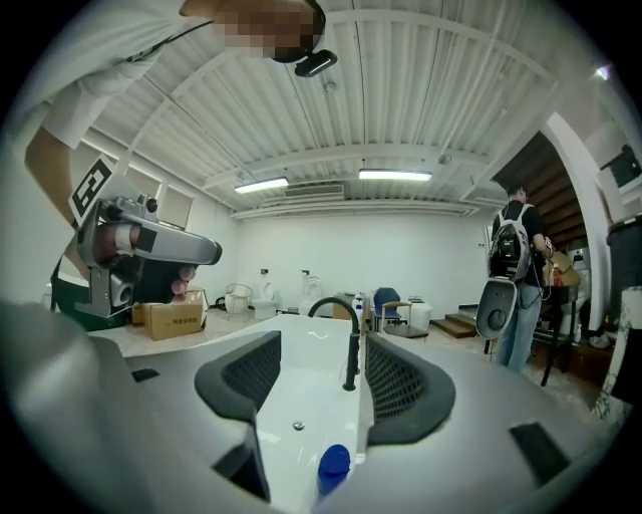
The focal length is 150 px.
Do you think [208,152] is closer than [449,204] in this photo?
Yes

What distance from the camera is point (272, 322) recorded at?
3.703 ft

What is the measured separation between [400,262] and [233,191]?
4205 millimetres

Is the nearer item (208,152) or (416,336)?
(416,336)

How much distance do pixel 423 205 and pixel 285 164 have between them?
9.130 ft

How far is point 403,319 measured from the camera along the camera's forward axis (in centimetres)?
263.0

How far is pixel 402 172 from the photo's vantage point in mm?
1939

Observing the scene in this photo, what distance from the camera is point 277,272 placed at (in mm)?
3624

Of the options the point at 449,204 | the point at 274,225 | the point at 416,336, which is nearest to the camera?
the point at 416,336

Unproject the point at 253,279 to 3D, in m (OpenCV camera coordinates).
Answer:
(-1.824, 0.632, 3.736)

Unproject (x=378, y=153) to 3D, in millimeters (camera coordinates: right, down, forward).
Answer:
(785, -1446, 1838)

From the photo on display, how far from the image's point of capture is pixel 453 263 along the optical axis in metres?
2.823

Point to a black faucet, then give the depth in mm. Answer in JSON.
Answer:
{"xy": [353, 342], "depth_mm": 430}

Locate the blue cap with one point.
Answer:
(335, 463)

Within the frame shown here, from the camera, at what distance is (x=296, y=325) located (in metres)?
1.257

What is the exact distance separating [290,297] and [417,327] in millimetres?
2745

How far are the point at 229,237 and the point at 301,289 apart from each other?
2.419m

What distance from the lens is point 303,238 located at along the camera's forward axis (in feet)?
11.878

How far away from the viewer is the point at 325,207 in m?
3.168
